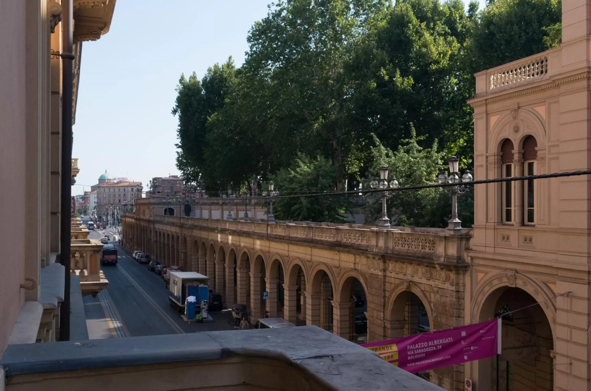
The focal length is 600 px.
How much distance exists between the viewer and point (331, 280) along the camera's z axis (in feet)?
91.9

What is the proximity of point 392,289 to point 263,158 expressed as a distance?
35.8 metres

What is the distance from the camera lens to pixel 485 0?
42.0 metres

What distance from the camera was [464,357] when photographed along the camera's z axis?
15.9 meters

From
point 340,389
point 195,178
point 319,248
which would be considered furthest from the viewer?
point 195,178

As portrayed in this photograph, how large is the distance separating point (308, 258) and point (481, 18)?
18970 mm

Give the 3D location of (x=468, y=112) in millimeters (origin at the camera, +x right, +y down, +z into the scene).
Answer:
(11048, -5318, 37985)

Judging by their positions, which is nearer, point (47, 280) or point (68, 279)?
point (47, 280)

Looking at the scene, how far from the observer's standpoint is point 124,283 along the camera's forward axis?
187 feet

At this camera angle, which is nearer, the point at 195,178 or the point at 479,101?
the point at 479,101

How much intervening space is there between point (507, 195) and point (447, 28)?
25.3 m

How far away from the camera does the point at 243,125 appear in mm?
52870

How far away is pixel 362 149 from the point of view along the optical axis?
41.7m

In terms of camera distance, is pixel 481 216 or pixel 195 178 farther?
pixel 195 178

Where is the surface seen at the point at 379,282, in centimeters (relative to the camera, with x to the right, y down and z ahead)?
(331, 341, 2341)

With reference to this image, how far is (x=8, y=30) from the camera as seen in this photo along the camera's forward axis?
3.53 meters

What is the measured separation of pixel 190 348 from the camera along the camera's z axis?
3294 millimetres

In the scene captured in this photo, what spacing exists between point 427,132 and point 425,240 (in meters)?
19.8

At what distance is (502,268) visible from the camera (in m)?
17.8

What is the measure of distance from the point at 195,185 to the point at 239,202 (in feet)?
65.1

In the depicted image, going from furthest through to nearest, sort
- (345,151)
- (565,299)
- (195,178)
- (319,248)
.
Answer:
(195,178) → (345,151) → (319,248) → (565,299)

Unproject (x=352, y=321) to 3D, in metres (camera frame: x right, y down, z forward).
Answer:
(2.65, 5.86, 27.65)

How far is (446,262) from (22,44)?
16.9 meters
